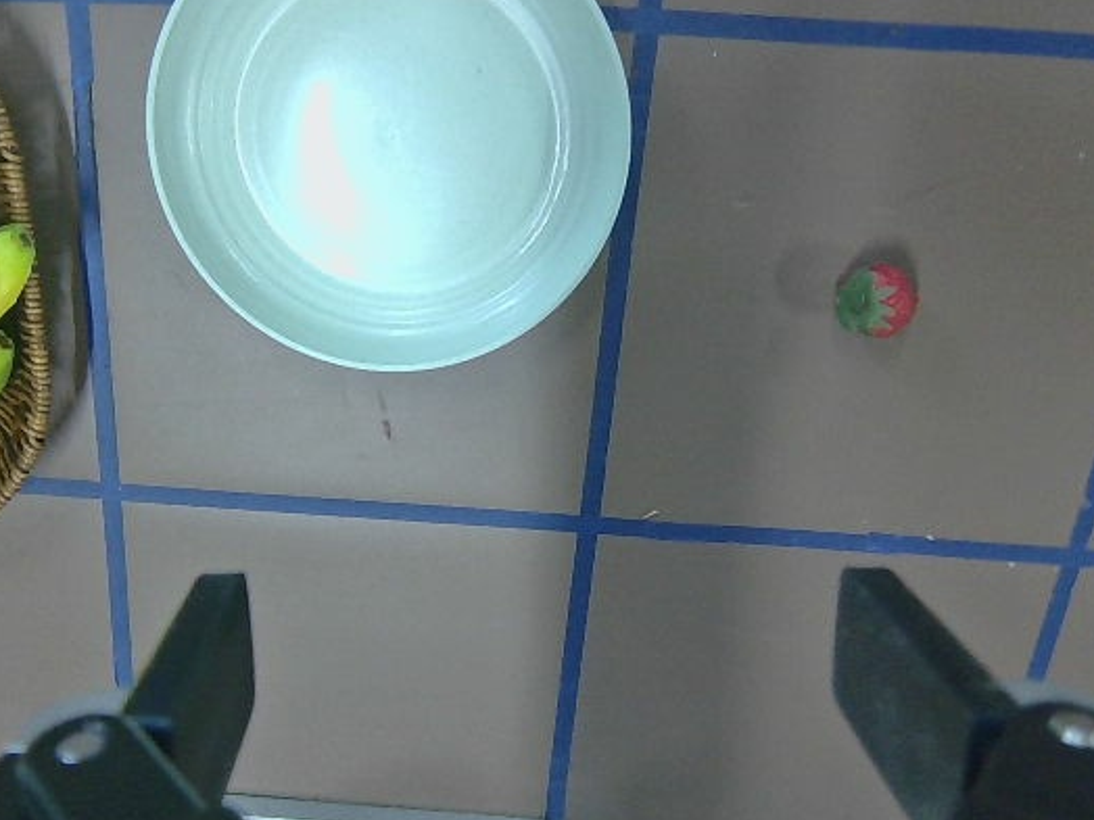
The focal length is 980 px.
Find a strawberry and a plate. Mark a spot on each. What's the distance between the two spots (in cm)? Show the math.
Strawberry: pixel (875, 299), depth ~ 40.7 cm
Plate: pixel (387, 115), depth ~ 41.0 cm
Offset in the image plane ~ 21.8 cm
Depth offset = 41.0 - 40.7 = 0.3 cm
Total distance = sqrt(offset in the image plane**2 + depth offset**2) = sqrt(21.8**2 + 0.3**2) = 21.8 cm
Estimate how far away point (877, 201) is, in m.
0.42
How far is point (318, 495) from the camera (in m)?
0.48
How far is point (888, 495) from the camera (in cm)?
46.8
